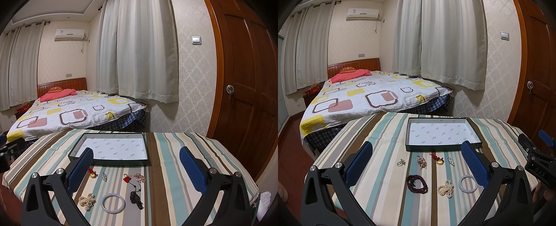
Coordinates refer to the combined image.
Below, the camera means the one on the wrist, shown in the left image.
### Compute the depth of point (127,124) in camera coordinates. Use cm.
About 103.9 centimetres.

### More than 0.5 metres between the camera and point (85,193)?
Nope.

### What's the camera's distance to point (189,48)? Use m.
About 0.686 metres.

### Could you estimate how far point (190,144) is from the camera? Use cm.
About 49.5 centimetres.

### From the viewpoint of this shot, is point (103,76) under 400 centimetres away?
Yep.

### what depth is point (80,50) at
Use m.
About 2.139 metres.

